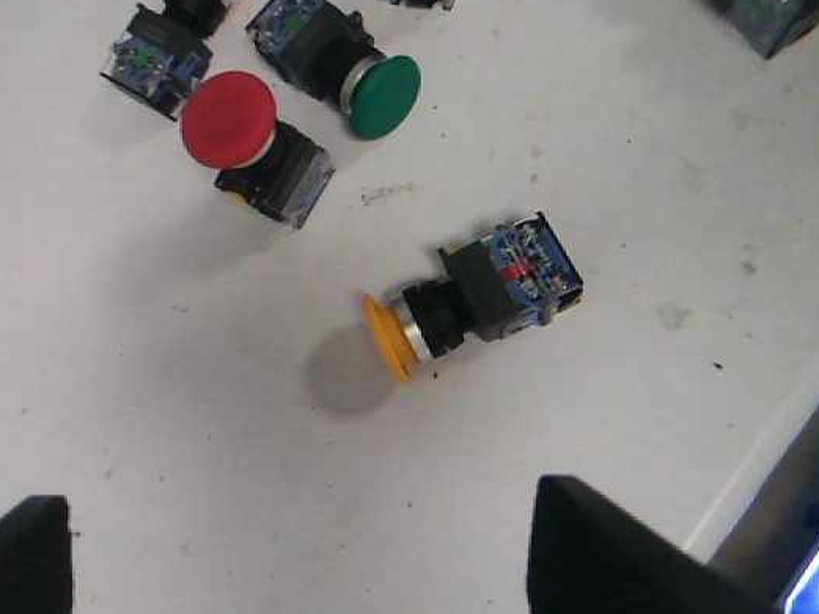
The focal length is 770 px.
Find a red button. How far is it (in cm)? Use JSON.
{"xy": [227, 123], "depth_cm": 28.1}
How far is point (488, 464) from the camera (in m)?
0.299
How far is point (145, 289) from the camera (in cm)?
36.1
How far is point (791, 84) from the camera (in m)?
0.297
